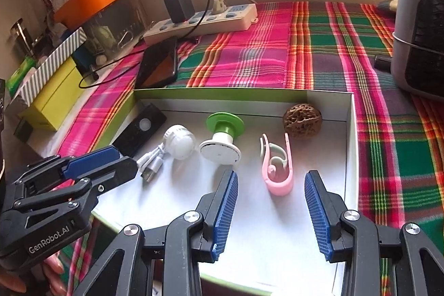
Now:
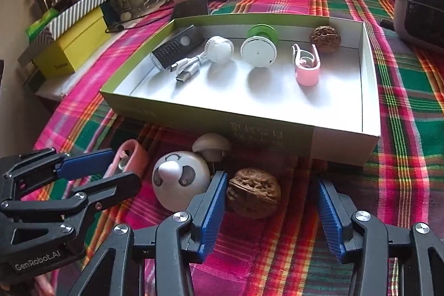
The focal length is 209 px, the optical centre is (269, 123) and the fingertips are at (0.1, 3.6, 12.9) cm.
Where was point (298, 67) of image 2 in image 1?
[266, 179]
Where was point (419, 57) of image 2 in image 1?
[421, 115]
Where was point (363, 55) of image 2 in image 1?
[350, 138]
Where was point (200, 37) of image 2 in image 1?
[161, 116]
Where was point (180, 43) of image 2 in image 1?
[140, 129]
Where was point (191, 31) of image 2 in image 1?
[150, 111]
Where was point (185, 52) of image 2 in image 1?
[148, 137]
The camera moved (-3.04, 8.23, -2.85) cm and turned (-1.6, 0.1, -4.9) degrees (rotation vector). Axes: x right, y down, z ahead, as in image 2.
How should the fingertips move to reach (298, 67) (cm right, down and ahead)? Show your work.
In image 1: (266, 179)
Lens distortion: small
With the camera's turn undone = (266, 179) rotated by (1.6, -0.1, 4.9) degrees = (261, 172)
Parallax in y = 172 − 67 = 105 px
Pixels from centre = 172 − 123 = 49 px
Depth = (focal length × move down − pixels from centre × move ahead) ÷ parallax = (209 × 8.23 − 49 × (-2.85)) ÷ 105 = (1720.07 − (-139.65)) ÷ 105 = 1859.72 ÷ 105 = 17.7 cm
Right of the camera = (x − centre x) × depth ÷ focal length = (298 − 269) × 17.7 ÷ 209 = 2.5 cm
Down from the camera = (y − centre y) × depth ÷ focal length = (67 − 123) × 17.7 ÷ 209 = -4.7 cm
Offset = (right, down, depth) − fingertips = (2.5, -4.7, 17.7) − (0.1, 3.6, 12.9) = (2.4, -8.3, 4.8) cm
Between the fingers? no
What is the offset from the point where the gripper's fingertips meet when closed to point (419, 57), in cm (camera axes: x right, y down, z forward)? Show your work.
In image 1: (421, 115)
Lens distortion: too large to triangulate
Depth by eye ≈ 20.1 cm
Right of the camera ≈ 18.6 cm
Down from the camera ≈ -8.1 cm
Offset = (right, down, depth) − fingertips = (18.6, -8.1, 20.1) − (0.1, 3.6, 12.9) = (18.5, -11.7, 7.2) cm
Between the fingers? no
